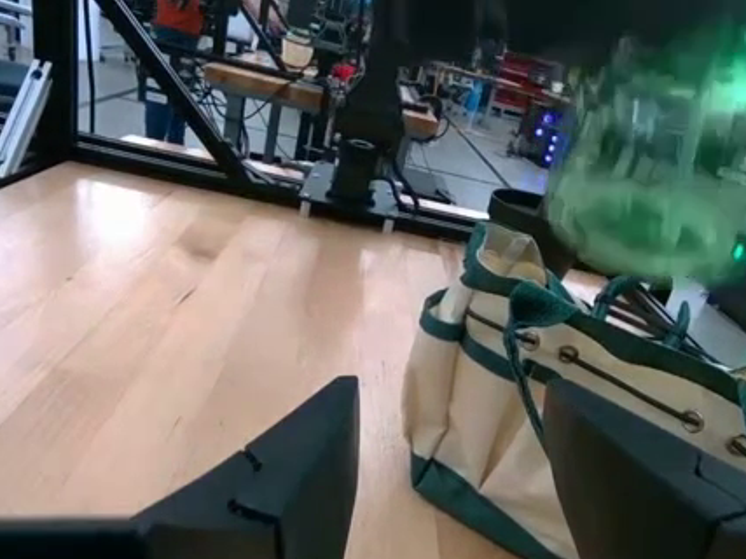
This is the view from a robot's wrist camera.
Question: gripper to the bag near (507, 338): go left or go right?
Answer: Right.

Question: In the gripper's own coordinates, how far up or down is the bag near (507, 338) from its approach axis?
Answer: 1.9 inches down.

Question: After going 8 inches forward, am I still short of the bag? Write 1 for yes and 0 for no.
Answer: 0

